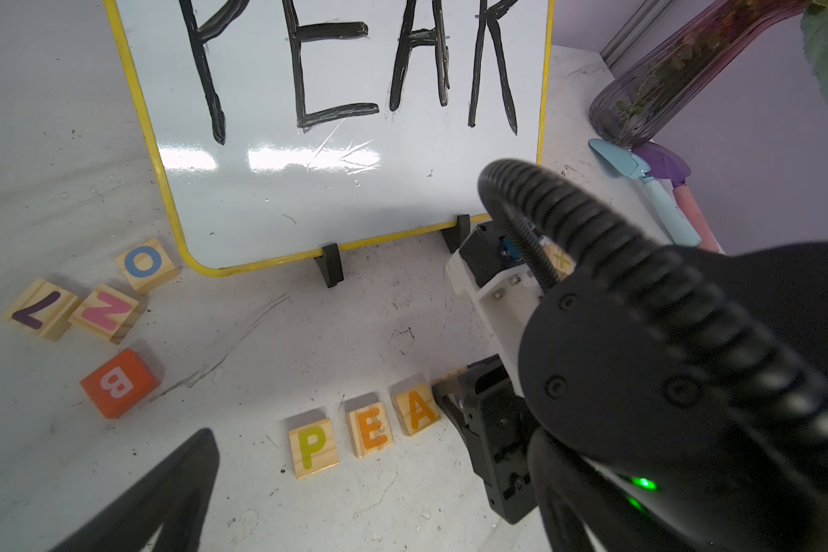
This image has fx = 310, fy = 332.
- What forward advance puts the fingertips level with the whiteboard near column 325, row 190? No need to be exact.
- 192 mm
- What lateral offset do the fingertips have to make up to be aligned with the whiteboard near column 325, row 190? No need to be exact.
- 43 mm to the left
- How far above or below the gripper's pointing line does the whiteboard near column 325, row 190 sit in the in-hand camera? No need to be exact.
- 29 mm up
